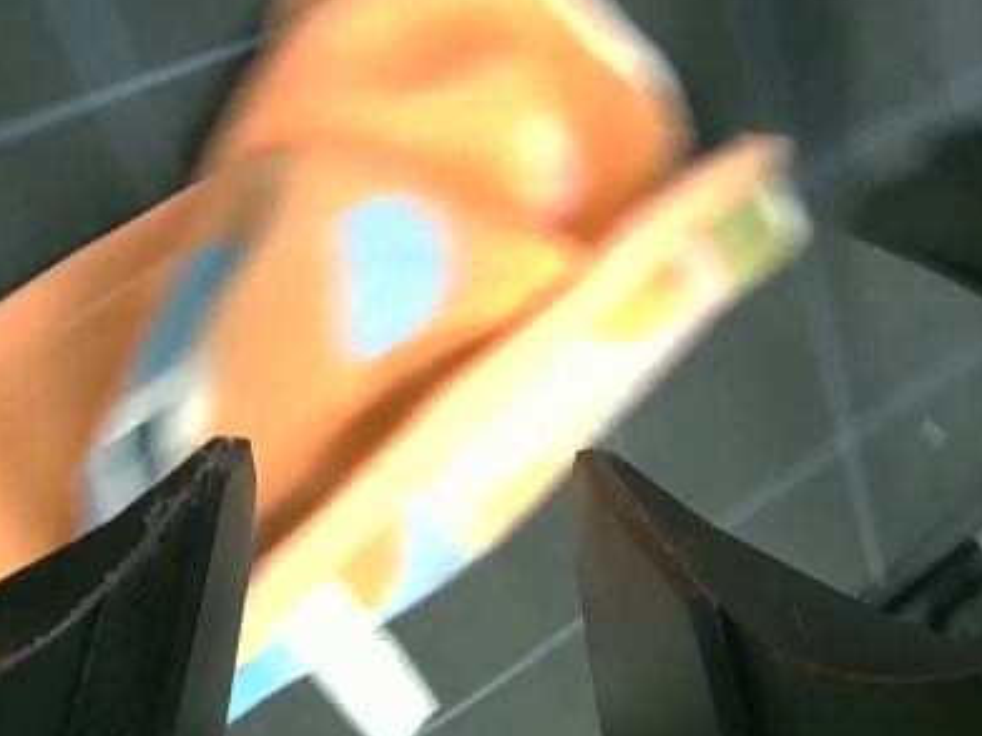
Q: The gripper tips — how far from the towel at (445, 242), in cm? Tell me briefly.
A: The fingertips are 12 centimeters from the towel at (445, 242).
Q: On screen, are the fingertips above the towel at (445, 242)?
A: No.
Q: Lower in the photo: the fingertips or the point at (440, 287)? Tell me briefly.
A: In the photo, the fingertips appear lower than the point at (440, 287).
